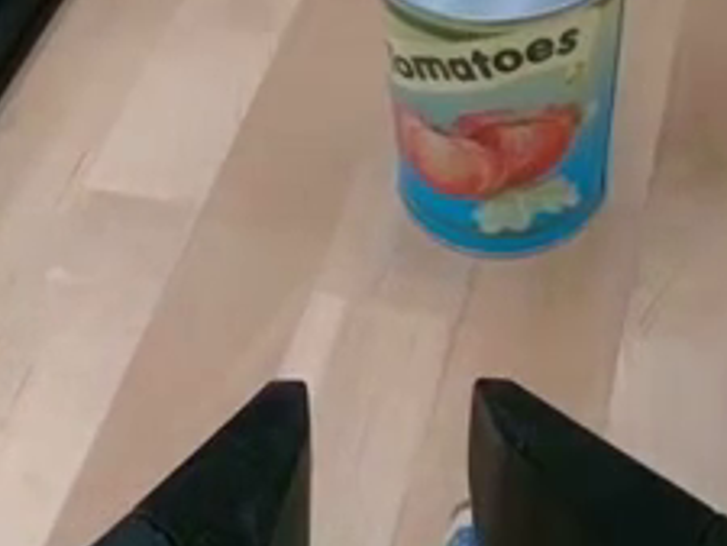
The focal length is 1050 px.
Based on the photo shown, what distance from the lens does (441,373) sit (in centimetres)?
31.5

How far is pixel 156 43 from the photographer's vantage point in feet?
1.334

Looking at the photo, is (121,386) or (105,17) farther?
(105,17)

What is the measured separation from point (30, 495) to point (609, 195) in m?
0.203

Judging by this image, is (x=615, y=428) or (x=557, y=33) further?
(x=615, y=428)

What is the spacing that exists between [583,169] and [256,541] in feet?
0.842

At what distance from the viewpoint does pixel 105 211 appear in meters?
0.362

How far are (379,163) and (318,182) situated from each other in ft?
0.073

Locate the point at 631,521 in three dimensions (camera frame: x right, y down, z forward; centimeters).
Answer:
(1.9, 1.7, 7.5)

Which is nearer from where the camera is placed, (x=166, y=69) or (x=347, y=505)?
(x=347, y=505)

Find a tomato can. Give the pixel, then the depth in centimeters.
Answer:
(502, 53), 26.2 centimeters

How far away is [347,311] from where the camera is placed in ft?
1.083

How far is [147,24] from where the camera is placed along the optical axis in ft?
1.356

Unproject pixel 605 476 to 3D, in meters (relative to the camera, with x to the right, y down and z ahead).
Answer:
(0.019, 0.016, 0.084)

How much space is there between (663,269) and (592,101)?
66 millimetres

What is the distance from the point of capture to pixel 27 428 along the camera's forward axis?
0.319m

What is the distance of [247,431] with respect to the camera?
9.2 centimetres

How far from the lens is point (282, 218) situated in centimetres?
35.2
